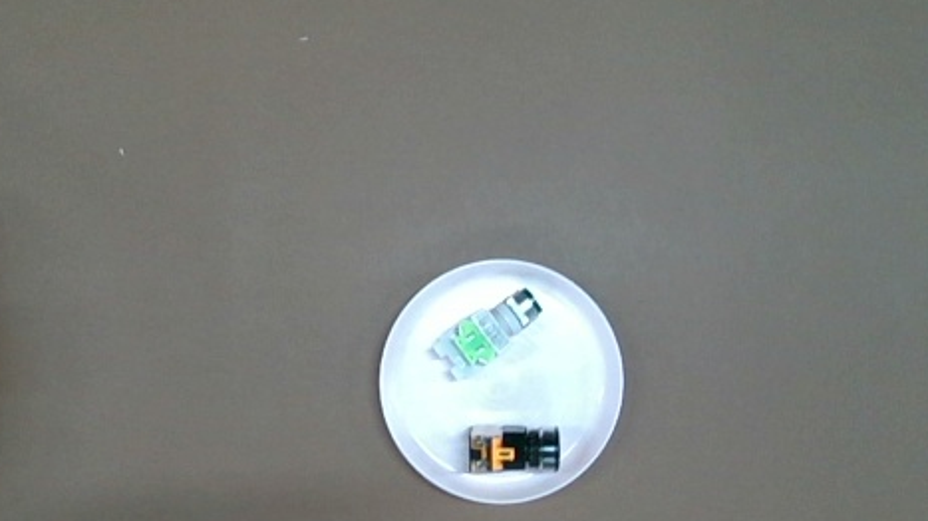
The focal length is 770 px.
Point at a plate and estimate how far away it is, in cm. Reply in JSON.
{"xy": [557, 376], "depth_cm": 59.6}
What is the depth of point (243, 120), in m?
0.598
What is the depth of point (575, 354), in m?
0.594
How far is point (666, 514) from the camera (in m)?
0.600
